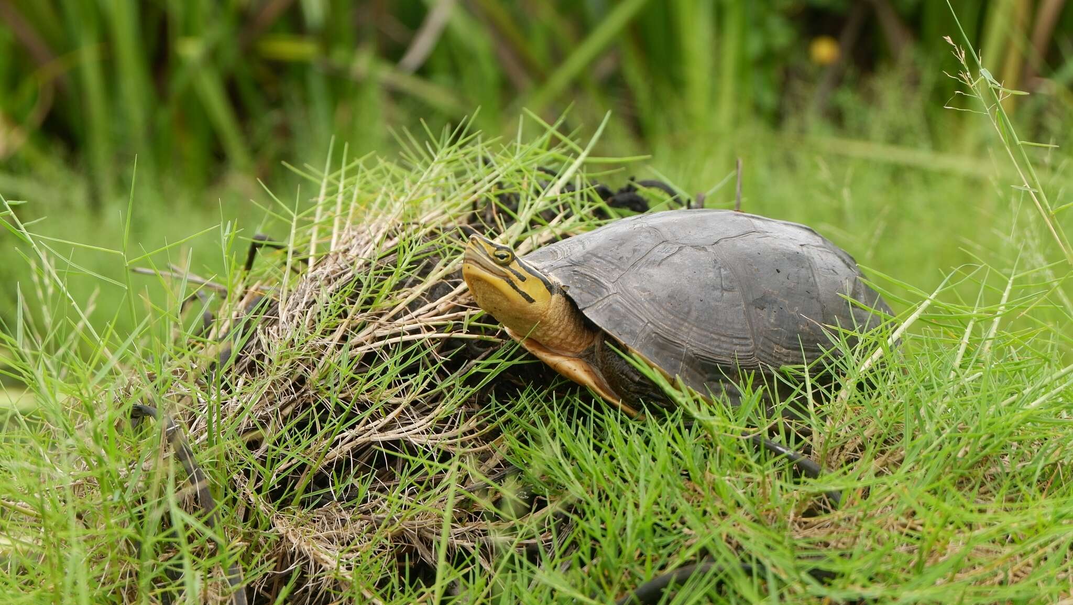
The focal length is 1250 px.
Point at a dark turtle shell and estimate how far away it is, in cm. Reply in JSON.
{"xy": [713, 289], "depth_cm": 61.0}
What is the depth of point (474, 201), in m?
0.69
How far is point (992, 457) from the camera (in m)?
0.54
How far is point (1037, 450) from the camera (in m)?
0.55
